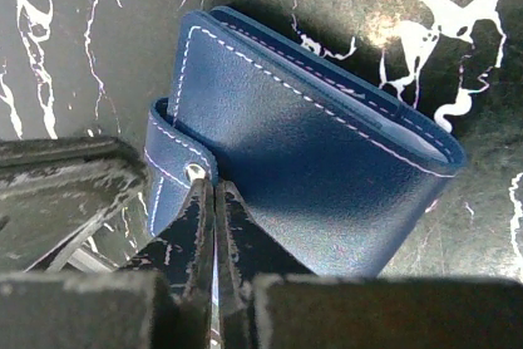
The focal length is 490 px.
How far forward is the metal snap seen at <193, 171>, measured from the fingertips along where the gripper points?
0.7 centimeters
